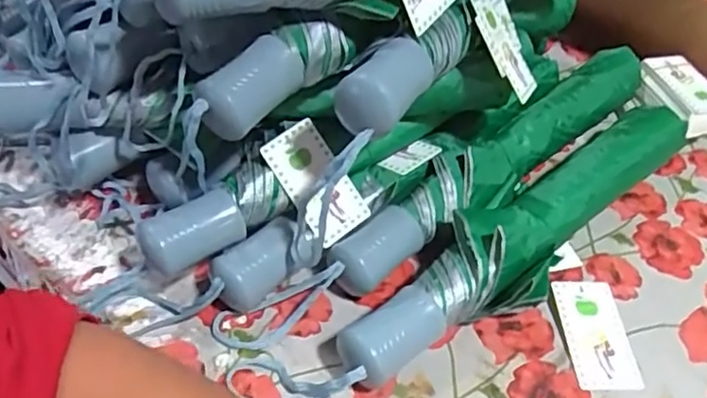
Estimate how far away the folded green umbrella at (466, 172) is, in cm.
46.2
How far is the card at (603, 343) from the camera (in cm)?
39.4
